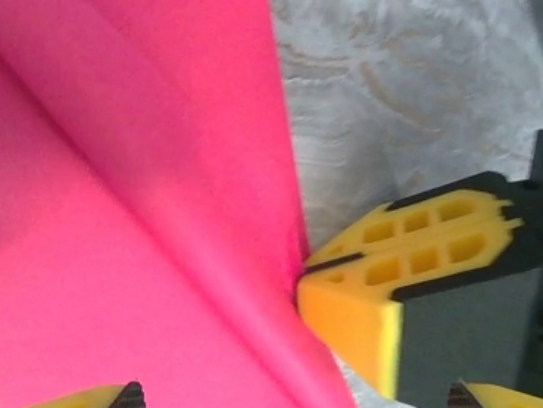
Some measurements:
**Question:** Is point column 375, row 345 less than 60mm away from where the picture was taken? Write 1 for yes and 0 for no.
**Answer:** 0

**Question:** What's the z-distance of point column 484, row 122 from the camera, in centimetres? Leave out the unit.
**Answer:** 23.9

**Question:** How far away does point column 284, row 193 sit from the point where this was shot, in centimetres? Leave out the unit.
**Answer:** 17.1

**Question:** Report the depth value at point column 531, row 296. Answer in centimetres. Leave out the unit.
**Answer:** 13.8

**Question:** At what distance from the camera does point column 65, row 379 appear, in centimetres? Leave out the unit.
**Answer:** 13.8

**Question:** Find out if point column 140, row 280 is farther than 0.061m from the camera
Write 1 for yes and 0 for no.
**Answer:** 1

